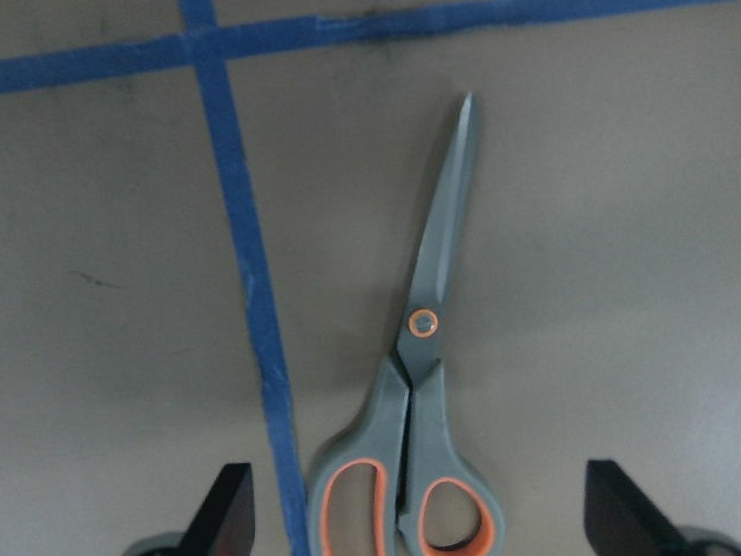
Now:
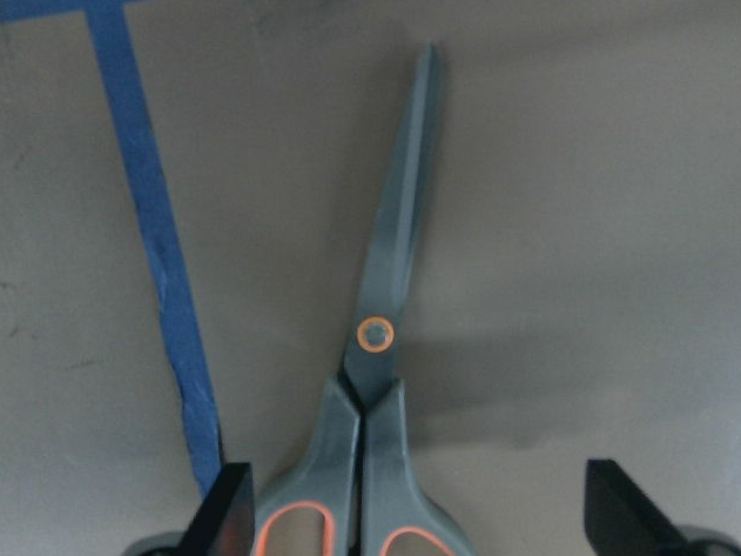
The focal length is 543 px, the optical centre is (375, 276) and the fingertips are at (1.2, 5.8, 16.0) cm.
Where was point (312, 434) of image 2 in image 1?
[369, 403]
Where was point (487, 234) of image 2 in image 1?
[511, 242]
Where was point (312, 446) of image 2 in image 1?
[369, 413]
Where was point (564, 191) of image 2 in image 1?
[571, 207]
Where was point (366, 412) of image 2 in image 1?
[414, 385]
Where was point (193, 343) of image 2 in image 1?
[272, 332]
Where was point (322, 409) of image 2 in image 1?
[378, 383]
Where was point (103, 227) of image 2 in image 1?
[202, 239]
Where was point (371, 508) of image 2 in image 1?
[416, 463]
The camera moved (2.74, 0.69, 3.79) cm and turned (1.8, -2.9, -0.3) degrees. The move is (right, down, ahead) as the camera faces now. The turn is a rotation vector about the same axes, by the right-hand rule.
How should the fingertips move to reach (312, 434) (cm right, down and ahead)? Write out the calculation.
In image 1: (369, 403)
Lens distortion: small
Without the rotation = (369, 403) rotated by (-1.8, 2.9, 0.3) degrees = (396, 421)
Disparity in x = 396 - 312 = 84 px
Pixels from centre = 396 - 375 = 21 px
Depth = (focal length * move right - pixels from centre * move ahead) / disparity = (543 * 2.74 - 21 * 3.79) / 84 = (1487.82 - 79.59) / 84 = 1408.23 / 84 = 16.8 cm
Right of the camera = (x - centre x) * depth / focal length = (312 - 375) * 16.8 / 543 = -1.9 cm
Down from the camera = (y - centre y) * depth / focal length = (434 - 276) * 16.8 / 543 = 4.9 cm
Offset = (right, down, depth) - fingertips = (-1.9, 4.9, 16.8) - (1.2, 5.8, 16.0) = (-3.1, -0.9, 0.8) cm
Between the fingers? maybe
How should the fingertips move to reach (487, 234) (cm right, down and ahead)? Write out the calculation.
In image 1: (511, 242)
Lens distortion: small
Without the rotation = (511, 242) rotated by (-1.8, 2.9, 0.3) degrees = (541, 260)
Disparity in x = 541 - 487 = 54 px
Pixels from centre = 541 - 375 = 166 px
Depth = (focal length * move right - pixels from centre * move ahead) / disparity = (543 * 2.74 - 166 * 3.79) / 54 = (1487.82 - 629.14) / 54 = 858.68 / 54 = 15.9 cm
Right of the camera = (x - centre x) * depth / focal length = (487 - 375) * 15.9 / 543 = 3.3 cm
Down from the camera = (y - centre y) * depth / focal length = (234 - 276) * 15.9 / 543 = -1.2 cm
Offset = (right, down, depth) - fingertips = (3.3, -1.2, 15.9) - (1.2, 5.8, 16.0) = (2.1, -7.0, -0.1) cm
Between the fingers? no
